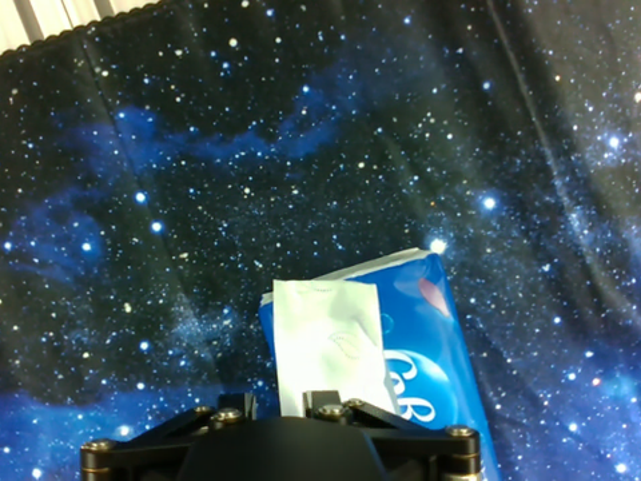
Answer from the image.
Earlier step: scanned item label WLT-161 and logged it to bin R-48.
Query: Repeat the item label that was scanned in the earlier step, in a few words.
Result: WLT-161
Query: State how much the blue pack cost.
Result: The photo doesn't show what the blue pack cost, so I can't tell.
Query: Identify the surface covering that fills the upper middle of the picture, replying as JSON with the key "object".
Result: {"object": "star-patterned fabric"}
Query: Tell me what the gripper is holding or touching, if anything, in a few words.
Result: Possibly the white paper-like item; contact is unclear
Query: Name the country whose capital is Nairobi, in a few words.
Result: Kenya
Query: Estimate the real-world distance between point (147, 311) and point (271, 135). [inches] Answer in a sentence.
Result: As the crow flies, point (147, 311) to point (271, 135) is 5 inches.
